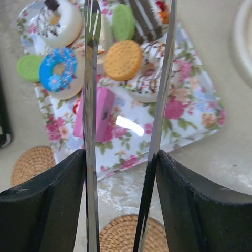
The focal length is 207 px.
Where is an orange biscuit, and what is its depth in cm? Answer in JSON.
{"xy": [123, 59], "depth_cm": 22.7}
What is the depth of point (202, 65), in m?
0.229
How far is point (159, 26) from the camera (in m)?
0.239
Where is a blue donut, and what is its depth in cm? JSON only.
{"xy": [57, 70], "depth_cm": 26.6}
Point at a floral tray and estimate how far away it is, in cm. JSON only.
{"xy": [181, 116], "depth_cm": 24.2}
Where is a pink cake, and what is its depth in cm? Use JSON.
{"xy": [100, 112], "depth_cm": 24.5}
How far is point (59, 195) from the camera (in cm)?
8.6
